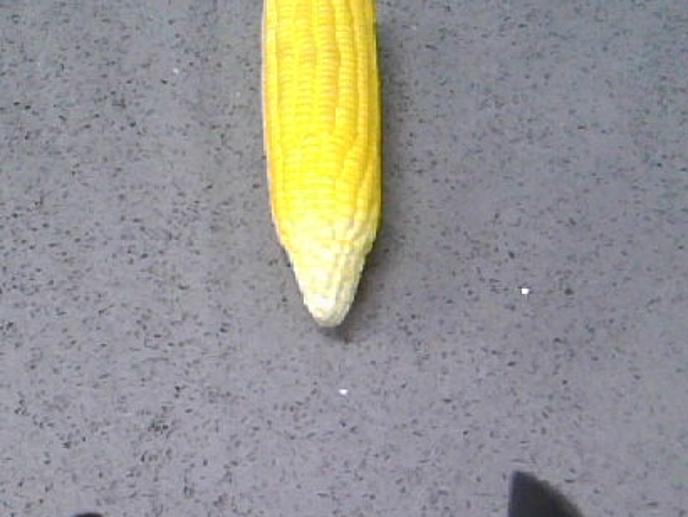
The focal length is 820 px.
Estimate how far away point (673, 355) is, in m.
0.318
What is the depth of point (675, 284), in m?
0.336
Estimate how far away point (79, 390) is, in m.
0.298
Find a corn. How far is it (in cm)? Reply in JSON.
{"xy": [321, 76], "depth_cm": 32.6}
